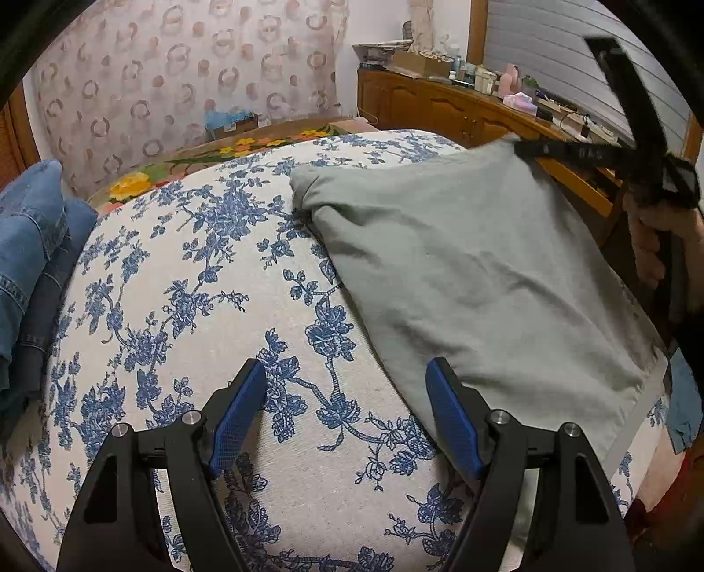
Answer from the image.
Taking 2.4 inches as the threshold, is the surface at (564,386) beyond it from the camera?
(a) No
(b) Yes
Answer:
(b)
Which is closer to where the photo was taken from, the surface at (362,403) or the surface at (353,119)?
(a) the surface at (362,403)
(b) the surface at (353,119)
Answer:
(a)
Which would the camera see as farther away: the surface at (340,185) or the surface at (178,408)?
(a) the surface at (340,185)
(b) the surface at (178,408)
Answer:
(a)
